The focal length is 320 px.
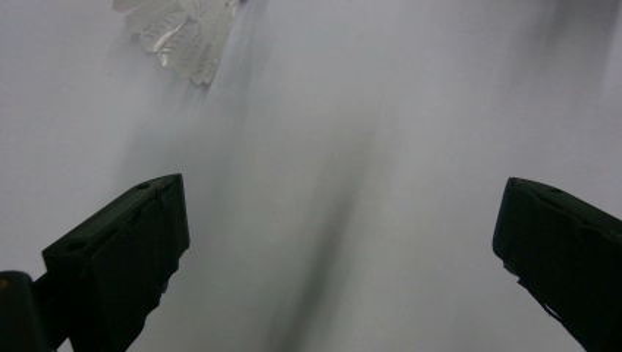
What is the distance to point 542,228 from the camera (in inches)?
2.90

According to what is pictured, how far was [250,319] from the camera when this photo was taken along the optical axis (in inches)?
6.71

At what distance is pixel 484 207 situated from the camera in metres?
0.183

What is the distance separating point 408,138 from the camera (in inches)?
7.32

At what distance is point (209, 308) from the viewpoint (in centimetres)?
17.0

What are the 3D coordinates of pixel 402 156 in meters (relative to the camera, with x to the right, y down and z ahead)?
(0.053, -0.012, 0.185)

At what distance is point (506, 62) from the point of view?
194mm

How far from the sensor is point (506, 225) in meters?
0.084

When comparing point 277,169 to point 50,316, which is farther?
point 277,169

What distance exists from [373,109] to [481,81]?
70mm

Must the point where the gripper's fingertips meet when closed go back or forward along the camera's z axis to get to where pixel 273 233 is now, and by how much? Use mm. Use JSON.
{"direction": "forward", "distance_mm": 63}

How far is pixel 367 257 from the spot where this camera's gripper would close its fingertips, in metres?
0.077

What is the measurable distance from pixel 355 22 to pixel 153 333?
8.30 inches

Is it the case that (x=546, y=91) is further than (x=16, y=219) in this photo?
Yes

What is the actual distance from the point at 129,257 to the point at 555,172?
219 mm

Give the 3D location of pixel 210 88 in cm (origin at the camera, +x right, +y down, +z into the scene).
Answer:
(-5.9, -5.1, 18.5)

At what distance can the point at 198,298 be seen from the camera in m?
0.171

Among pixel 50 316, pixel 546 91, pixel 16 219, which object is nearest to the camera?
pixel 50 316

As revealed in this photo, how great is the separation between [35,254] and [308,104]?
0.170 meters

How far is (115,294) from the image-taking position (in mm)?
63

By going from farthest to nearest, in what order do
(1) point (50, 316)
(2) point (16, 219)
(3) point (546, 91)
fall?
(3) point (546, 91)
(2) point (16, 219)
(1) point (50, 316)

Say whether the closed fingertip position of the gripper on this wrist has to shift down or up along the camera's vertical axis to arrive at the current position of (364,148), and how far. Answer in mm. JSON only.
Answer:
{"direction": "up", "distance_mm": 23}

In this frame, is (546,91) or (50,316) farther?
(546,91)

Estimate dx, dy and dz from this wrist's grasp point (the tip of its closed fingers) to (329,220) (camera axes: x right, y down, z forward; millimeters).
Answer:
(1, 17, 65)

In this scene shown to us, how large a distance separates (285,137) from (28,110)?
0.480ft

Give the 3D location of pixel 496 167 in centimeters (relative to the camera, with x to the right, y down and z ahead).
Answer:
(10.9, -0.5, 18.6)

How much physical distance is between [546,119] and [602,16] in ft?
0.258
